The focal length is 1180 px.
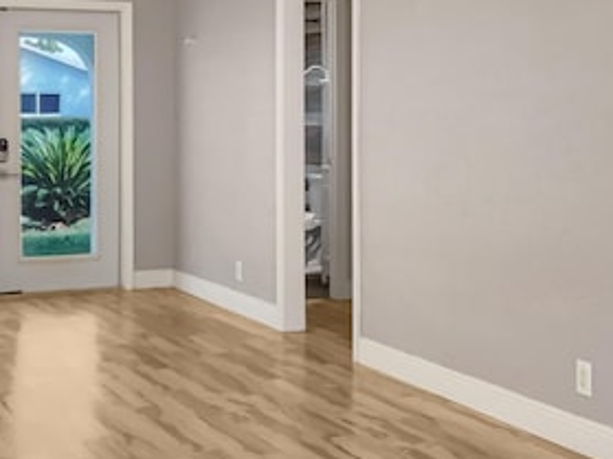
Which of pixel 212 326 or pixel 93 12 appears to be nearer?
pixel 212 326

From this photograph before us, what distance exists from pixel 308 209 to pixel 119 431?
4044 millimetres

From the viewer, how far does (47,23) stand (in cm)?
833

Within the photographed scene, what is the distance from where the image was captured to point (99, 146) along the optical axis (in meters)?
8.55

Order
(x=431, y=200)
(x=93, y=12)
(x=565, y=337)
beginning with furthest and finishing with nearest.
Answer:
(x=93, y=12), (x=431, y=200), (x=565, y=337)

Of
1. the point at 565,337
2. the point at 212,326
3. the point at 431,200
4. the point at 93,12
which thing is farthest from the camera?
the point at 93,12

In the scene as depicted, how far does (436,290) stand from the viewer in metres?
5.40

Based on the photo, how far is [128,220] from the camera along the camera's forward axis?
28.2 ft

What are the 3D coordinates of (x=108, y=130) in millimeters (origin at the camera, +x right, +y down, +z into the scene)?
(-1442, -721, 8555)

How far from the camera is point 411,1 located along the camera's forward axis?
5.52 metres

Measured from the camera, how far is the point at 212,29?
313 inches

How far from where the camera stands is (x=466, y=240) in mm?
5165

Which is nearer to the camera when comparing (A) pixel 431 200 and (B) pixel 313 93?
(A) pixel 431 200

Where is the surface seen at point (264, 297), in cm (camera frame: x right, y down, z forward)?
(-26, 42, 727)

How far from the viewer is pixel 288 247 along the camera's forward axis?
704 cm

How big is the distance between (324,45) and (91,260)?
2318 mm

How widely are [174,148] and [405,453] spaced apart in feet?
15.3

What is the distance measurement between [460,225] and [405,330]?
2.33 feet

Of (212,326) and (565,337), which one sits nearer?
(565,337)

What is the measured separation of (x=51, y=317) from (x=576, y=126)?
4.09 m

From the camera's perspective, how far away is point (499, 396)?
495 cm

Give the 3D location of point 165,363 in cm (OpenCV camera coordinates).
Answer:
(-72, 69, 604)

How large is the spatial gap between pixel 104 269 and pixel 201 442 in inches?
168
